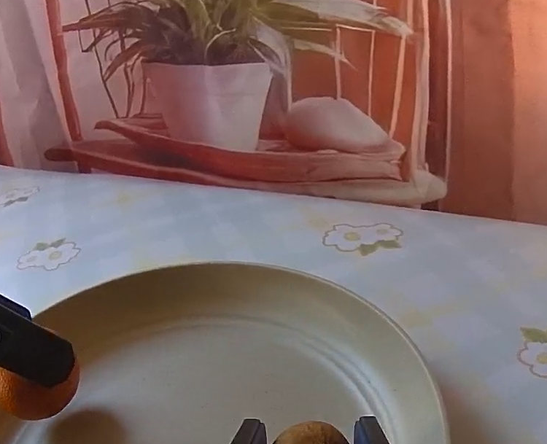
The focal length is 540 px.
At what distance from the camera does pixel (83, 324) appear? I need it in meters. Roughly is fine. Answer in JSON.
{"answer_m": 0.24}
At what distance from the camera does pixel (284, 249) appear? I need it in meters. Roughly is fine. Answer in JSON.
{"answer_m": 0.31}
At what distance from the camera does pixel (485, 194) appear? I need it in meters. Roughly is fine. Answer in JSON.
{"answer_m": 0.44}
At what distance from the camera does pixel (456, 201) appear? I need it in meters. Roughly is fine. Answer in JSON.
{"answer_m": 0.45}
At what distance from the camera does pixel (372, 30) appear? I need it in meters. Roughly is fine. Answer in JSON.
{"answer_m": 0.40}
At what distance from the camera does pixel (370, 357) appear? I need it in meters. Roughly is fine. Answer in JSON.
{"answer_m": 0.20}
